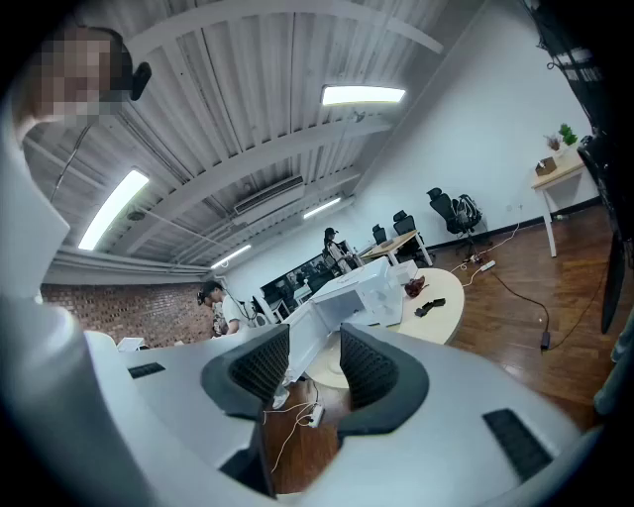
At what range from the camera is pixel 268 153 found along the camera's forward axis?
5.899 feet

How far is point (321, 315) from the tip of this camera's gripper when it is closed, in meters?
0.80

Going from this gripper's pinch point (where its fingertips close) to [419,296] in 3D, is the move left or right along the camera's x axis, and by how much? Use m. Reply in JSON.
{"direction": "right", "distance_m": 0.543}

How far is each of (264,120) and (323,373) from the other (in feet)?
8.00

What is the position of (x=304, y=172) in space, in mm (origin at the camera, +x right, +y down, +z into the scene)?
(-243, -1717, 3043)

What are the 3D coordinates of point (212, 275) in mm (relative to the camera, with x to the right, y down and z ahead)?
(-3169, 751, 4040)

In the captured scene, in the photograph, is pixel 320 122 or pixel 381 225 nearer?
pixel 320 122

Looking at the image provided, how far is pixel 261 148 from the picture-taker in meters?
1.77

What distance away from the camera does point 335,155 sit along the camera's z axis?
294.0cm

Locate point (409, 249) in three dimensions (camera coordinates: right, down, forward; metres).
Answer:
(1.944, -0.048, 2.808)

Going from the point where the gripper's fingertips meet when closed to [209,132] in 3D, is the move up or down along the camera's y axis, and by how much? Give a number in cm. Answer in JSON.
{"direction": "up", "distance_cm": 137.3}

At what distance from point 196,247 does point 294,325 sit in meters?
3.35

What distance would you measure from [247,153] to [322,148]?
4.785ft

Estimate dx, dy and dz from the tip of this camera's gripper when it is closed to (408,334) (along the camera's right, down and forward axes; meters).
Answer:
(0.367, 0.269, 0.377)

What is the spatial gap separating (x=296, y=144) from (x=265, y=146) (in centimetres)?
43.5

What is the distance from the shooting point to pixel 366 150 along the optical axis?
121.93 inches

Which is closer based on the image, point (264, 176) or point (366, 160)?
point (264, 176)

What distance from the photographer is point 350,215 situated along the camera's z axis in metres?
4.92

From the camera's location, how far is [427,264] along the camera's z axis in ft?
8.31

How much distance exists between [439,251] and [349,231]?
2734mm

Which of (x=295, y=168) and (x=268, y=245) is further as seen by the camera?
(x=268, y=245)

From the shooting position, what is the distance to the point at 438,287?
620 mm

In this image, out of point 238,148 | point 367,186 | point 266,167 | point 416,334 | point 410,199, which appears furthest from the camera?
point 367,186

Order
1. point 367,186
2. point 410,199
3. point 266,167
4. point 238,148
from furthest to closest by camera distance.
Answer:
point 367,186 > point 410,199 > point 266,167 > point 238,148

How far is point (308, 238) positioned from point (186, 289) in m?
3.81

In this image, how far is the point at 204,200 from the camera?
83.72 inches

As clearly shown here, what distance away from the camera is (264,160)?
1.79 m
